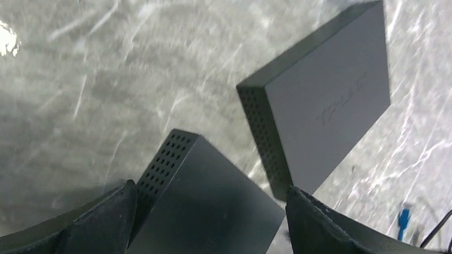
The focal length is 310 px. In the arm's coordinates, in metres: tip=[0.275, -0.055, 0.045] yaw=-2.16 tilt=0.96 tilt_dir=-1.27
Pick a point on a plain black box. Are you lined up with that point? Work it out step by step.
Plain black box: pixel (315, 99)
Spot straight below the gripper: (197, 186)
Offset right in the picture ≈ 0.100 m
Offset up in the picture ≈ 0.045 m
Picture right, in the arm's axes = (cos(yaw), sin(yaw)) = (cos(-2.16), sin(-2.16)) = (-0.556, -0.831)
Picture up, in the arm's axes = (-sin(yaw), cos(yaw)) = (0.831, -0.556)
Move = offset right × picture right + offset up × picture up = 0.100 × (-0.556, -0.831) + 0.045 × (0.831, -0.556) = (-0.018, -0.108) m
Goal = tip + move = (0.275, -0.055) + (-0.018, -0.108) = (0.257, -0.163) m
Length of the move = √((-0.018)² + (-0.108)²) = 0.109 m
Lined up (within 0.02 m)? 0.109 ≥ 0.02, so no
